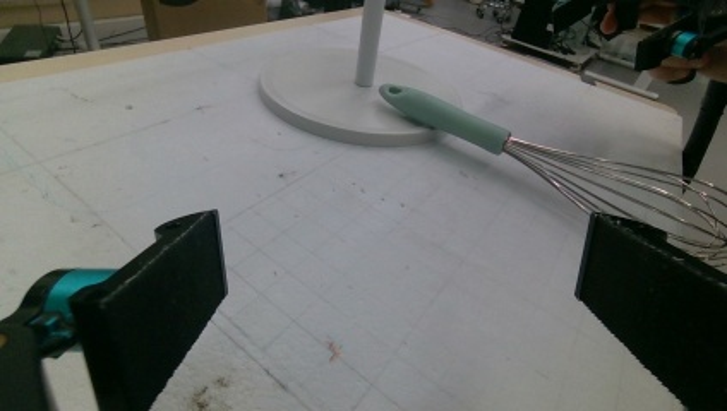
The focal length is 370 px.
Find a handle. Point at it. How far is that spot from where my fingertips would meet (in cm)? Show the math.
Where the fingertips would meet: pixel (397, 226), depth ≈ 11.2 cm
Handle: pixel (427, 108), depth ≈ 32.5 cm
Forward = object depth - fingertip depth = 32.5 - 11.2 = 21.3 cm
Right of the fingertips ≈ 4.7 cm
Down from the fingertips ≈ -9.1 cm
Total distance = √(forward² + right² + down²) = √(21.3² + 4.7² + (-9.1)²) = 23.6 cm
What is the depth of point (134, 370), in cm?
6.2
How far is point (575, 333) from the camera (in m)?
0.20
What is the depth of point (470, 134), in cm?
31.4
